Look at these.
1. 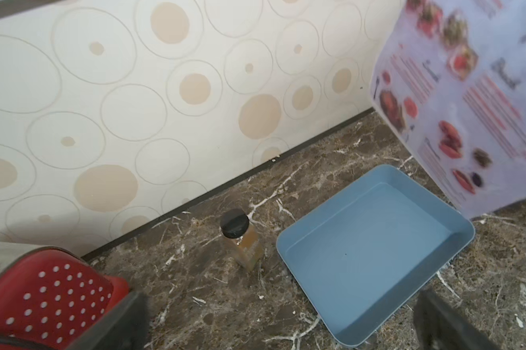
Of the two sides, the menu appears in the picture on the right.
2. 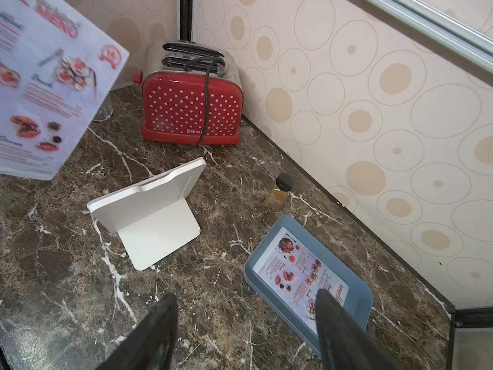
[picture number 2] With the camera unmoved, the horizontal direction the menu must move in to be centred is right.
